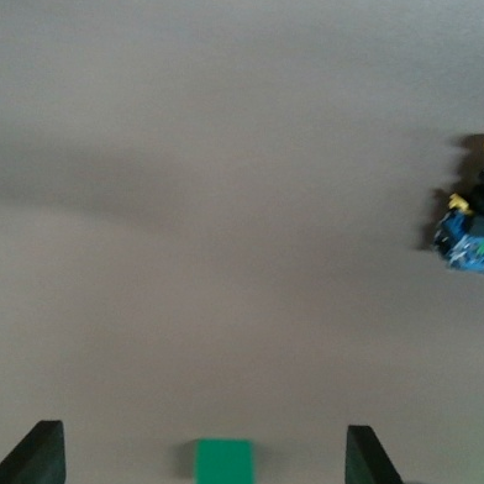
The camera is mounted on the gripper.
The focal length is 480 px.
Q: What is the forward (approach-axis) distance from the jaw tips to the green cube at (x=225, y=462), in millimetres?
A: The green cube at (x=225, y=462): 241 mm.
